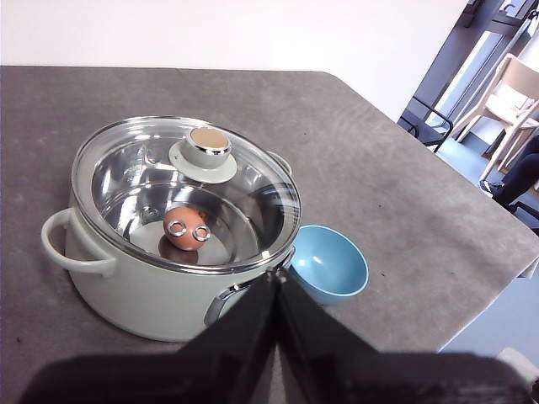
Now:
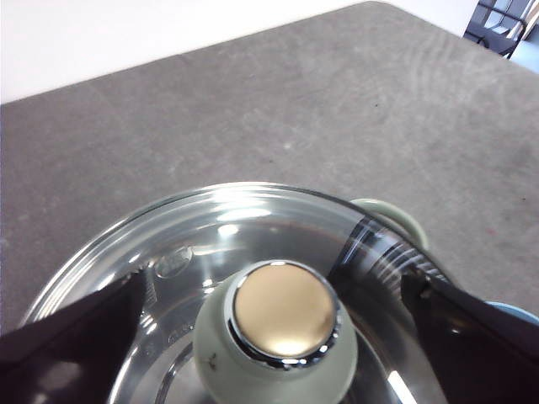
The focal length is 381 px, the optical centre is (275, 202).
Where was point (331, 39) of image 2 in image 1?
[287, 88]
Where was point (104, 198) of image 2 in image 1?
hidden
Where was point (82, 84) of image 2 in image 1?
[104, 68]
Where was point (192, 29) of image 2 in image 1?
[190, 54]
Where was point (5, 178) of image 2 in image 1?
[44, 108]
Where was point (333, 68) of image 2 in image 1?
[283, 105]
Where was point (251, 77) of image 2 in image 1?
[224, 95]
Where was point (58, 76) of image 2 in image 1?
[89, 58]
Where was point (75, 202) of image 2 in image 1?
[89, 132]
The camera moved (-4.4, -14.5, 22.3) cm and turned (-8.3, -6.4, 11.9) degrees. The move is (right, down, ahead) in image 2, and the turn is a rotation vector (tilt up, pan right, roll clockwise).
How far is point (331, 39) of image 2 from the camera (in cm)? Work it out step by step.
Same point in image 1: (287, 88)
Lens distortion: small
With the camera's turn undone = (287, 88) rotated by (8.3, 6.4, -11.9) degrees = (300, 19)
Parallax in x = 300 - 331 = -31 px
Pixels from centre = 300 - 275 = 25 px
Depth = (focal length * move right - pixels from centre * move ahead) / parallax = (381 * (-4.4) - 25 * 22.3) / (-31) = (-1676.4 - 557.5) / (-31) = -2233.9 / (-31) = 72.1 cm
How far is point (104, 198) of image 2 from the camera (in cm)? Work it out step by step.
Same point in image 1: hidden, so can't triangulate
Depth by eye ≈ 41.5 cm
